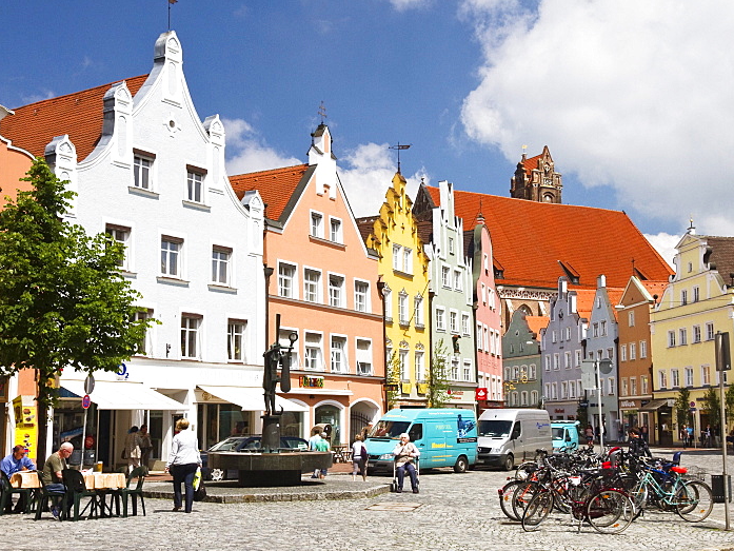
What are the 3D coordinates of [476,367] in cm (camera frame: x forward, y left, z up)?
(6203, -653, -546)

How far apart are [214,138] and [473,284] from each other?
2738 cm

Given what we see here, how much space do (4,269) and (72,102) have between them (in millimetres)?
26276

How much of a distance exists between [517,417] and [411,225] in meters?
18.9

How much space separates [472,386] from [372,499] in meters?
39.2

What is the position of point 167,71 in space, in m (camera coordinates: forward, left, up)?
(37.43, 7.07, 7.26)

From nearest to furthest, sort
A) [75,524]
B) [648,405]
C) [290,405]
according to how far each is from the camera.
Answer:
[75,524]
[290,405]
[648,405]

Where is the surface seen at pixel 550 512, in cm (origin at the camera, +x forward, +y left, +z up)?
(1668, -295, -381)

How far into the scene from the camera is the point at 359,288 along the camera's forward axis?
48036 mm

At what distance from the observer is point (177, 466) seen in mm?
18728

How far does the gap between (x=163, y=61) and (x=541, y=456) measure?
75.0ft

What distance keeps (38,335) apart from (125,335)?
1906 mm

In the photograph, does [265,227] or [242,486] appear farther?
[265,227]

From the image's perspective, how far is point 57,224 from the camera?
76.6 ft

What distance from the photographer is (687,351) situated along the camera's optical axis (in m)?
64.0

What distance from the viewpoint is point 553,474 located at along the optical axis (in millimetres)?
16855

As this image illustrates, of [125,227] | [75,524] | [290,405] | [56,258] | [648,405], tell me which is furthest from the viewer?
[648,405]

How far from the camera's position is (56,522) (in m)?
17.0

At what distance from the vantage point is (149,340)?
35.2 meters

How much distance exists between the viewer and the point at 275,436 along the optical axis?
2340 centimetres

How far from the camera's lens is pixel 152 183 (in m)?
36.0

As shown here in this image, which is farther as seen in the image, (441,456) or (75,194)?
(441,456)
